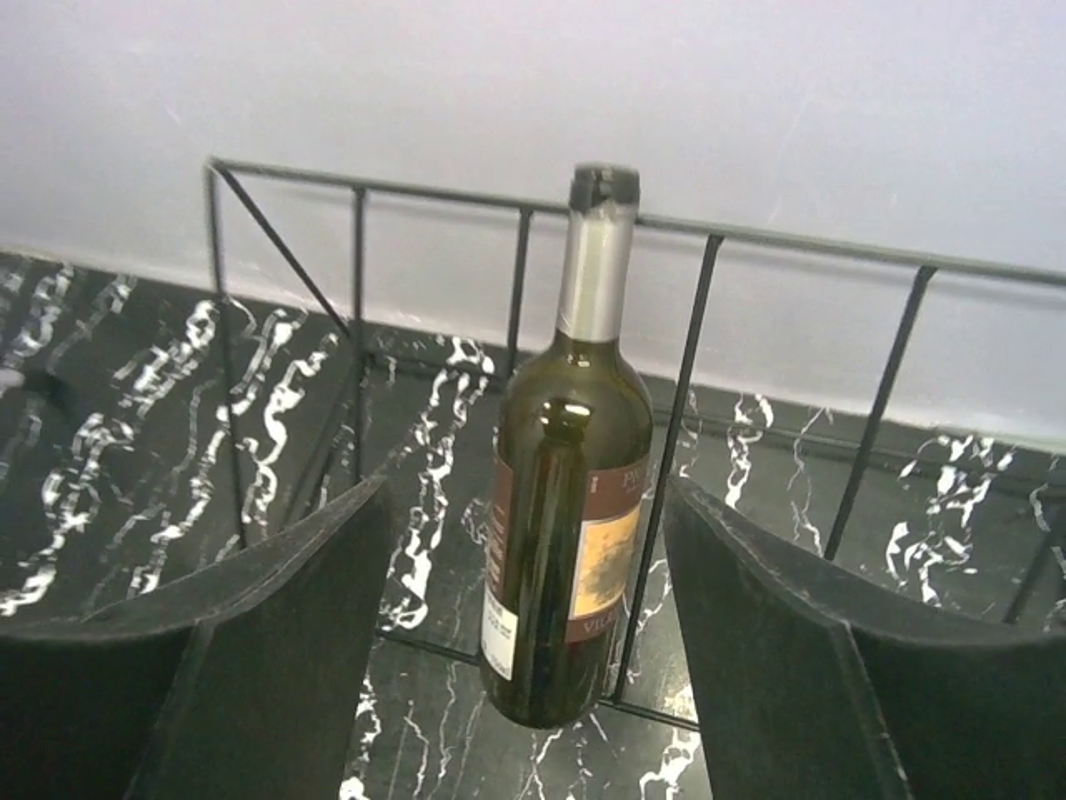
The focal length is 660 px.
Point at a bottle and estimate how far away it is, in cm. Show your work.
Position in the image: (575, 417)
Edge pixels: (499, 437), (647, 456)
Size in pixels = sqrt((647 - 499)^2 + (456 - 437)^2) = 149 px
Actual size ≈ 6.9 cm
Depth = focal length * actual size / size in pixels = 660 * 6.9 / 149 = 30.6 cm
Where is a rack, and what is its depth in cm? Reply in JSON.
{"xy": [990, 270], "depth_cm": 25.6}
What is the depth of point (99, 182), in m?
0.47
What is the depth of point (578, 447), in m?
0.28
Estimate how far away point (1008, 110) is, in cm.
24.3
